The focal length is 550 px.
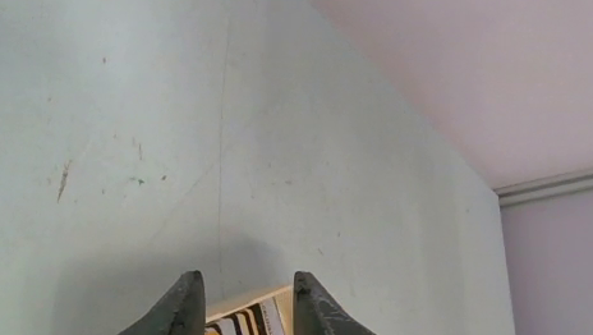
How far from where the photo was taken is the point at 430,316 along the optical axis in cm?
59.0

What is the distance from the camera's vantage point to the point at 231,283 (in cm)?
34.4

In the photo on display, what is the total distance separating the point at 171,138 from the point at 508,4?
1.249 feet

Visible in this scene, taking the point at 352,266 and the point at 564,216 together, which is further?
the point at 564,216

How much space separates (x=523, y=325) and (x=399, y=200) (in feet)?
1.50

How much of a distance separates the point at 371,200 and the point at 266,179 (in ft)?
0.56

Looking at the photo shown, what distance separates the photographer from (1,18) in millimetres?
256

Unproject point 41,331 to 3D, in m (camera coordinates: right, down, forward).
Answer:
(-0.113, 0.073, 0.230)

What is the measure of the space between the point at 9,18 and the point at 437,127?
597 millimetres

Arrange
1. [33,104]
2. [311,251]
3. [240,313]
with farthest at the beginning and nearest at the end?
[311,251] → [240,313] → [33,104]

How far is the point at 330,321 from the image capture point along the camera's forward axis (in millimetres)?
103

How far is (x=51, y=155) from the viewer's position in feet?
0.85

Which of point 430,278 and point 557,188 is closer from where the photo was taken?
point 430,278

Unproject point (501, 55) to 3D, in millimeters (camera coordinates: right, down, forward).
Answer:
(221, -119, 626)

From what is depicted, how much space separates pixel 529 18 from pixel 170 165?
16.47 inches

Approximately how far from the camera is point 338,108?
1.741 feet

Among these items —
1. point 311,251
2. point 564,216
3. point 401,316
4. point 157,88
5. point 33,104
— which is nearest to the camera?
point 33,104

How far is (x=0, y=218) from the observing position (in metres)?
0.23

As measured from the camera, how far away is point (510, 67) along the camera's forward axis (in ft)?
2.12

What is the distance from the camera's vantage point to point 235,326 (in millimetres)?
292

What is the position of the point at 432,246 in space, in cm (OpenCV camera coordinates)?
(15.6, 9.2, 64.3)

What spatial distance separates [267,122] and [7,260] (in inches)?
9.25

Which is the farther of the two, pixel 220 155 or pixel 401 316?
pixel 401 316
